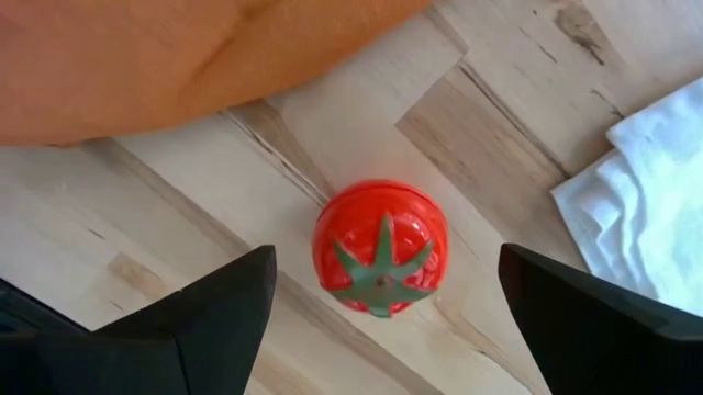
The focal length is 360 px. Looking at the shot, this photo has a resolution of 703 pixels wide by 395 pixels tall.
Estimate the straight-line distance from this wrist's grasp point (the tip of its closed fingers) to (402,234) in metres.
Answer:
0.015

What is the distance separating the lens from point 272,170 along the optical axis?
0.525ft

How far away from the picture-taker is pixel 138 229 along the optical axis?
0.167 meters

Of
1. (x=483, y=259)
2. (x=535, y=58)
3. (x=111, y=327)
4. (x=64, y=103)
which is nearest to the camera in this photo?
(x=111, y=327)

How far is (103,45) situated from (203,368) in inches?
4.25

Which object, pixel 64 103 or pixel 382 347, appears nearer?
pixel 64 103

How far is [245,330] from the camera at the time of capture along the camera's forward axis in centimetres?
8.4

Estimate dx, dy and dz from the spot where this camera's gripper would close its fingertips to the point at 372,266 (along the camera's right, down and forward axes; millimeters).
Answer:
(-6, 5, 14)

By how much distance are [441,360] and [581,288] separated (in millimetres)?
147

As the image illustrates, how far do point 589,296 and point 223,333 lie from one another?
0.075 metres

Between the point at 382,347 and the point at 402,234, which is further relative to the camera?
the point at 382,347

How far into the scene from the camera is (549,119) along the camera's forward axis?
0.158 metres

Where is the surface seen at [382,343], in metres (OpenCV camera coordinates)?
(0.013, 0.080, 0.196)

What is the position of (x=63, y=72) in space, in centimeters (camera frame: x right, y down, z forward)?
(-9.5, -4.0, 11.4)

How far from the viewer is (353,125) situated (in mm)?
155

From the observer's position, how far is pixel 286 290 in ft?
0.595

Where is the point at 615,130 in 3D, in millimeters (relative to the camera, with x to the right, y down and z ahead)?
(112, -30, 154)

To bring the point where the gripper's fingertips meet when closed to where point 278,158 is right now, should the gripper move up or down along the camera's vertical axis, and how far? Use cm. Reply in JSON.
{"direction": "up", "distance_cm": 3.6}

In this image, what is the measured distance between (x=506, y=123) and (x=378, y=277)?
9.0cm

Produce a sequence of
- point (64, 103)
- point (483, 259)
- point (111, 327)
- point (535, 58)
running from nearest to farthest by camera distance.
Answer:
point (111, 327) → point (64, 103) → point (535, 58) → point (483, 259)

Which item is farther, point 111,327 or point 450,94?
point 450,94

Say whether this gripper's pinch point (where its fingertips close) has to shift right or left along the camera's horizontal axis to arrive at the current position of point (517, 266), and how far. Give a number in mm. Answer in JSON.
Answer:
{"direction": "right", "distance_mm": 32}

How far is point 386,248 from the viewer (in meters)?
0.121

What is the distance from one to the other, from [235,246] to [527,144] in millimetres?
145

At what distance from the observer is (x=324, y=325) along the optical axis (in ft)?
0.623

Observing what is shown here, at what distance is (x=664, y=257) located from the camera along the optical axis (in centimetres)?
17.1
